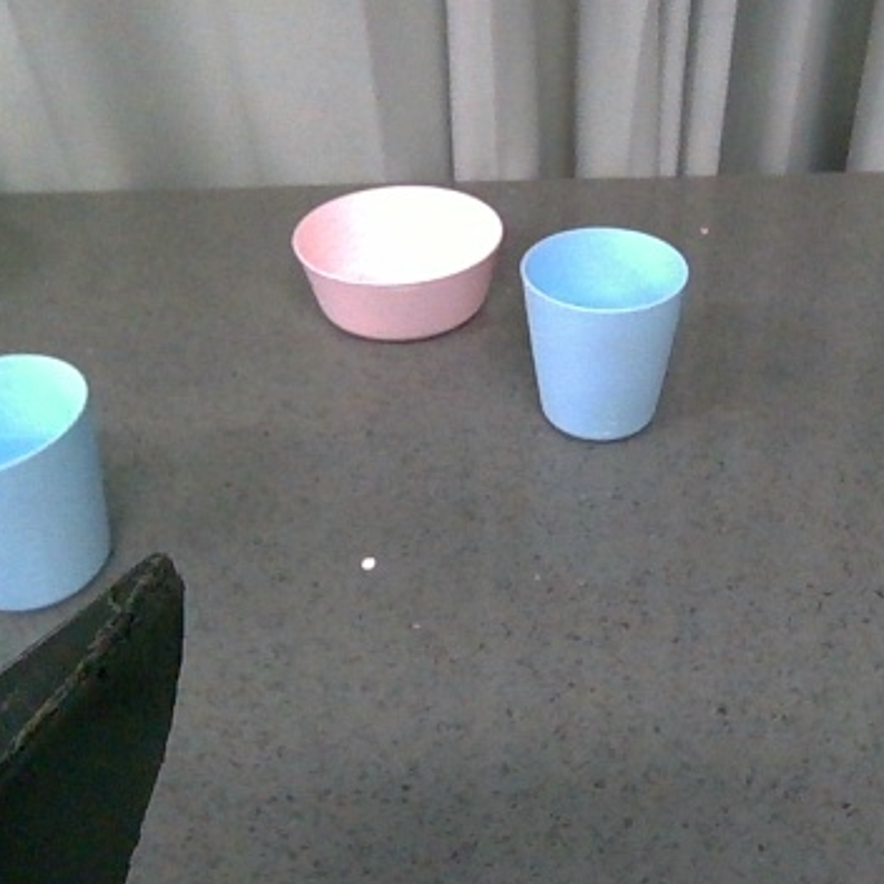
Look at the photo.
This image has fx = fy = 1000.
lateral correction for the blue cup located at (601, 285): right
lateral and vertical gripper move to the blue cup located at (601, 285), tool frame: 36 mm right and 154 mm down
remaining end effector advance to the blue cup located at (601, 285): 380 mm
